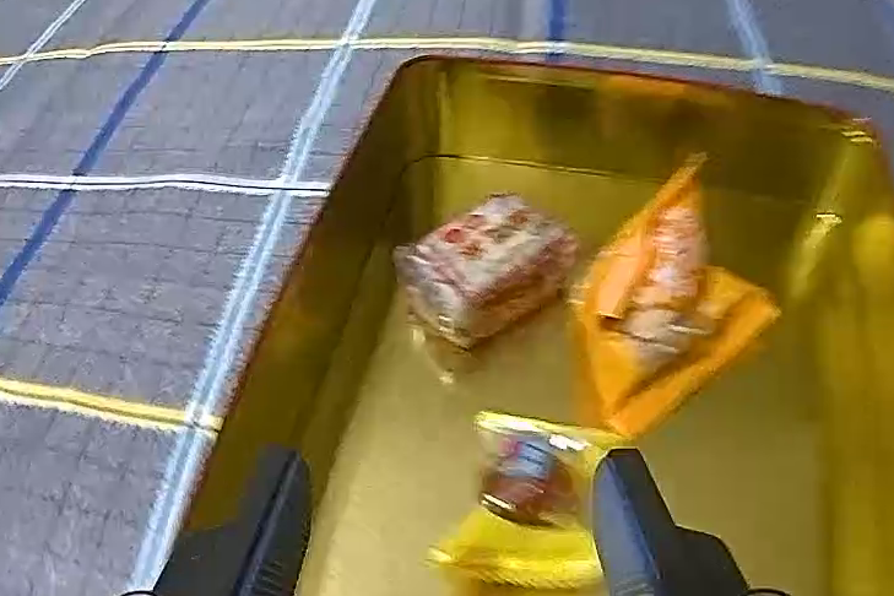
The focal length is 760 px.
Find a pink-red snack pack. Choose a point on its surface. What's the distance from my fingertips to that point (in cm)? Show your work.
Where the fingertips would meet: at (452, 472), depth ≈ 13.1 cm
Pink-red snack pack: at (487, 266), depth ≈ 22.8 cm
Ahead = object depth - fingertip depth = 22.8 - 13.1 = 9.7 cm
Right of the fingertips ≈ 1.0 cm
Down from the fingertips ≈ -3.7 cm
Total distance = √(ahead² + right² + down²) = √(9.7² + 1.0² + (-3.7)²) = 10.4 cm
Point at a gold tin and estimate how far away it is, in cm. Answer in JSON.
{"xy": [865, 301], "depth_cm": 22.9}
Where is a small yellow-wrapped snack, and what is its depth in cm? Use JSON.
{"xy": [527, 497], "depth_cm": 17.7}
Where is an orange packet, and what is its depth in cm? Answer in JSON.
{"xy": [662, 288], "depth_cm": 21.0}
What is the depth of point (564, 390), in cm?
22.6
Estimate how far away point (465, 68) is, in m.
0.263
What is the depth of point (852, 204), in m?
0.247
